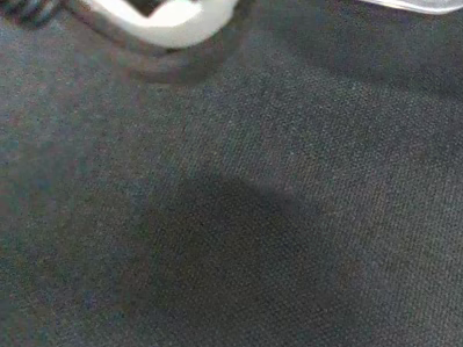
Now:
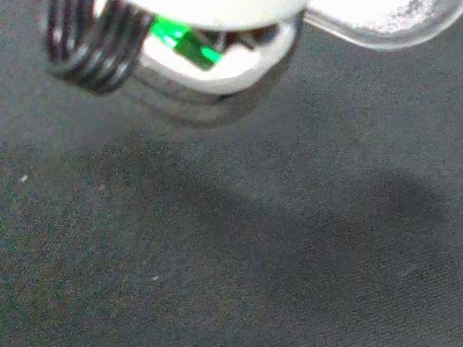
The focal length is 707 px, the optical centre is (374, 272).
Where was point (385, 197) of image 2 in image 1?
out of view
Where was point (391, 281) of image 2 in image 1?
out of view
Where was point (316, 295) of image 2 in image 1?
out of view
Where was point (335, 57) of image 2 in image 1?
out of view
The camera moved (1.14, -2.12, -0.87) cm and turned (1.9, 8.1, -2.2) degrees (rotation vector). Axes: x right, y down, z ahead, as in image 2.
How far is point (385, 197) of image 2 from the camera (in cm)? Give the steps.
Same point in image 1: out of view, so can't triangulate
Estimated depth ≈ 17.0 cm
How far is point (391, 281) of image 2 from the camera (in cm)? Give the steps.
Same point in image 1: out of view, so can't triangulate
Estimated depth ≈ 15.8 cm
